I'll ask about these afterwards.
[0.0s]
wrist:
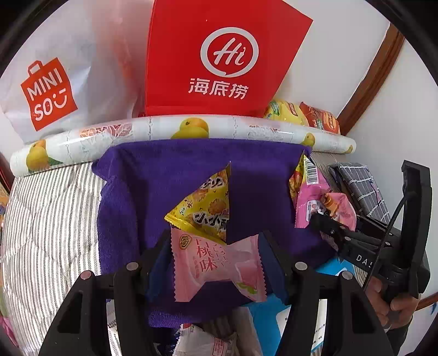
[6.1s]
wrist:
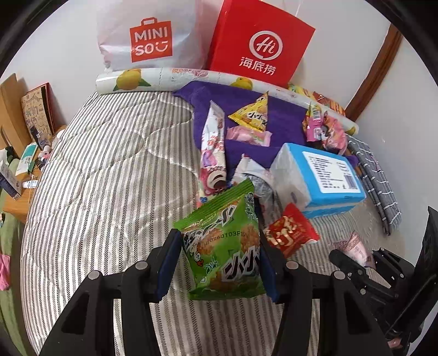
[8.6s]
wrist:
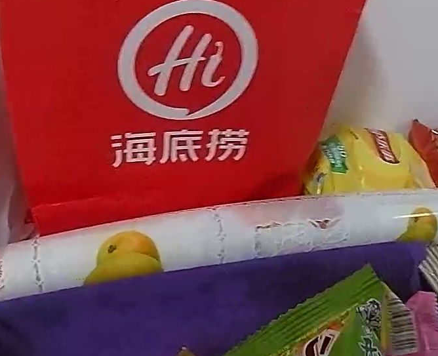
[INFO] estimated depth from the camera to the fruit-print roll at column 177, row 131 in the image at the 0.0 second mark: 21.1 centimeters
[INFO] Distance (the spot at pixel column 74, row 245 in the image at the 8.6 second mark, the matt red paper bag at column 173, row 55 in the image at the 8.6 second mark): 12.9 centimeters
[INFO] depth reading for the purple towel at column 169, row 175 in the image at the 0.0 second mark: 22.1 centimeters
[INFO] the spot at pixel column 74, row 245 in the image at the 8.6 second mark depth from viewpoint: 24.4 centimeters
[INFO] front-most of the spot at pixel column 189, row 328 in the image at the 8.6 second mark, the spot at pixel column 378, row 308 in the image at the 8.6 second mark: the spot at pixel column 378, row 308 in the image at the 8.6 second mark
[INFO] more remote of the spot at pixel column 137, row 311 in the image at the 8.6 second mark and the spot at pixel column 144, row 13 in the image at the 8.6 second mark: the spot at pixel column 137, row 311 in the image at the 8.6 second mark
